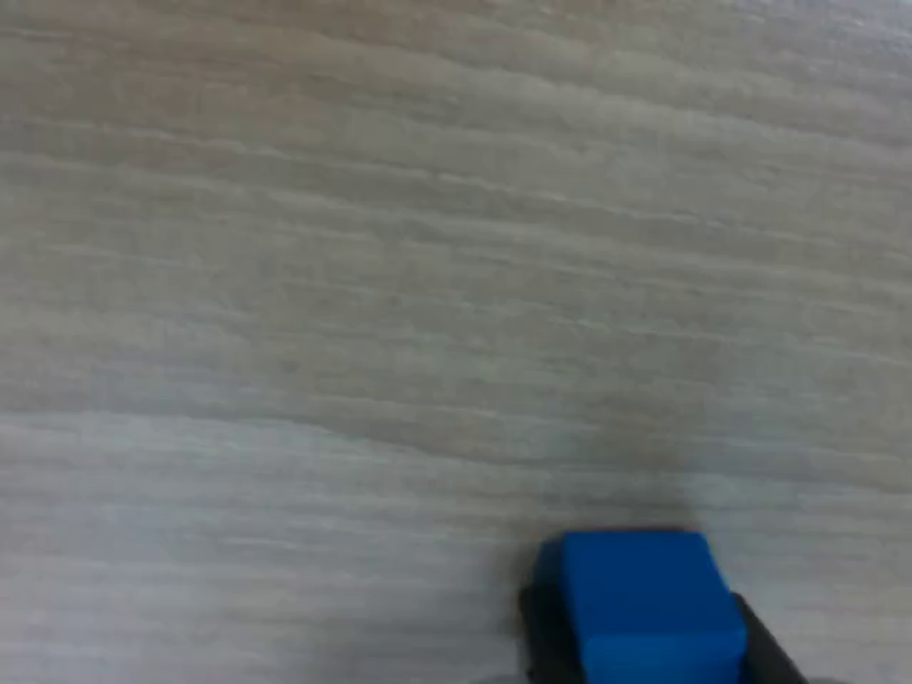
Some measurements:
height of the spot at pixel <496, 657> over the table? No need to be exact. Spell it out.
Zero centimetres
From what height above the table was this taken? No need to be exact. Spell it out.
Thirteen centimetres
